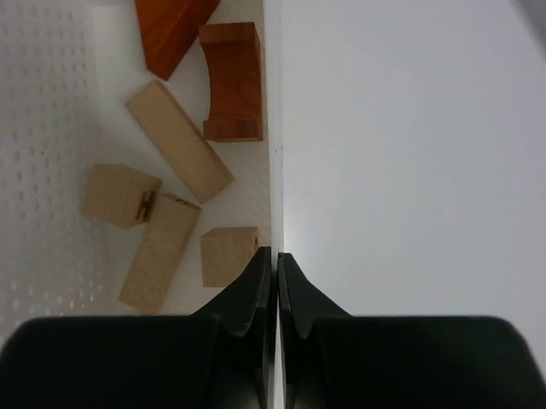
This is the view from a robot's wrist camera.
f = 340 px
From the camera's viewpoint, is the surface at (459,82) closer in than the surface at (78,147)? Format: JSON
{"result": false}

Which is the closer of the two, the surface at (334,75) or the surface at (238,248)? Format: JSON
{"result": "surface at (238,248)"}

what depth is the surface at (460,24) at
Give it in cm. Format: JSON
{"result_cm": 30.3}

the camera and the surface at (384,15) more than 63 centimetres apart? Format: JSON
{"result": false}

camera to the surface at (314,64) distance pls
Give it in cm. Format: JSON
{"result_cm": 26.3}

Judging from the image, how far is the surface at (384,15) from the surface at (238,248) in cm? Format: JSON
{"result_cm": 22.4}

